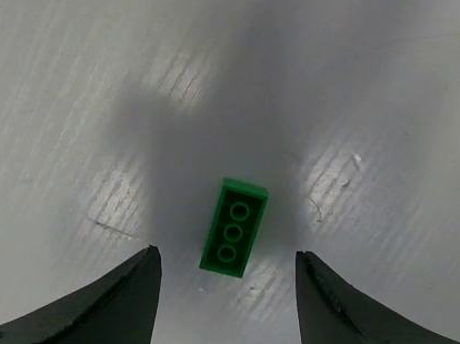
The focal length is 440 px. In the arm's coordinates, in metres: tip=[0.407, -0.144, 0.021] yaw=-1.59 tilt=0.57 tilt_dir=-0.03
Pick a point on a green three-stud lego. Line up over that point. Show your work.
Green three-stud lego: pixel (233, 228)
Where the gripper would land: (227, 255)
Offset right in the image ≈ 0.003 m
Offset up in the image ≈ 0.009 m
Image right, in the arm's axes = (cos(yaw), sin(yaw)) = (cos(-1.59), sin(-1.59)) = (-0.019, -1.000)
Image up, in the arm's axes = (-sin(yaw), cos(yaw)) = (1.000, -0.019)
Move = offset right × image right + offset up × image up = 0.003 × (-0.019, -1.000) + 0.009 × (1.000, -0.019) = (0.009, -0.003) m
Goal = tip + move = (0.407, -0.144) + (0.009, -0.003) = (0.416, -0.147) m
Distance to move = √(0.009² + (-0.003)²) = 0.009 m
Already lined up (within 0.02 m)? 0.009 < 0.02, so yes
